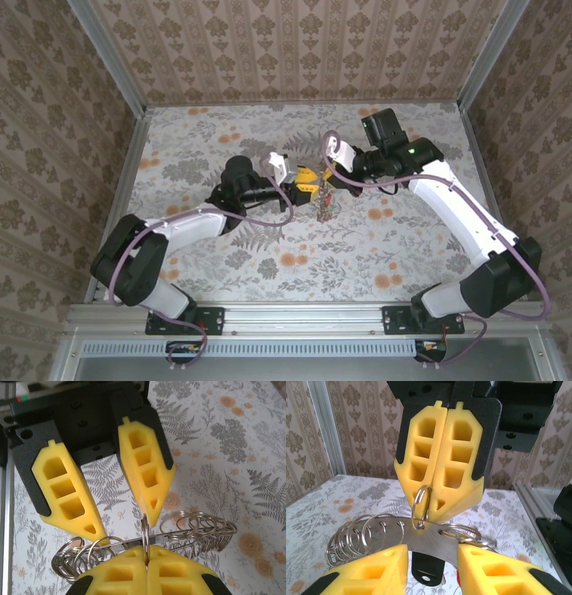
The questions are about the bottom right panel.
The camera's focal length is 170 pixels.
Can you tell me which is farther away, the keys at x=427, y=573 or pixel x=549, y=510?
Pixel x=549, y=510
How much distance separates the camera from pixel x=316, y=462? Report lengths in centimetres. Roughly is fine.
Around 66 cm
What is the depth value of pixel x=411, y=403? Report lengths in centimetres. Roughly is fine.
Around 10 cm
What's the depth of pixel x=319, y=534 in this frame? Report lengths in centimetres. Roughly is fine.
Around 42 cm
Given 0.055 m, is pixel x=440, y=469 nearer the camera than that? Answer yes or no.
No
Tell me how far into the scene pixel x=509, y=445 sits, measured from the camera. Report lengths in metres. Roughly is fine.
Around 0.13 m
